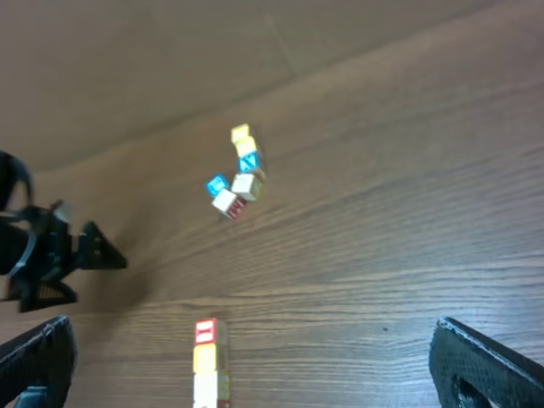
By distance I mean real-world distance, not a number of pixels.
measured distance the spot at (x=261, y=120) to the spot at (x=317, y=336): 37 cm.
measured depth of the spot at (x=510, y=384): 7 cm.
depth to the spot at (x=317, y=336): 42 cm.
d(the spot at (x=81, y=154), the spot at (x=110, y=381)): 55 cm.
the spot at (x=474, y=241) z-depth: 40 cm.
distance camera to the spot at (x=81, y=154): 85 cm.
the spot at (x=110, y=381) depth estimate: 51 cm.
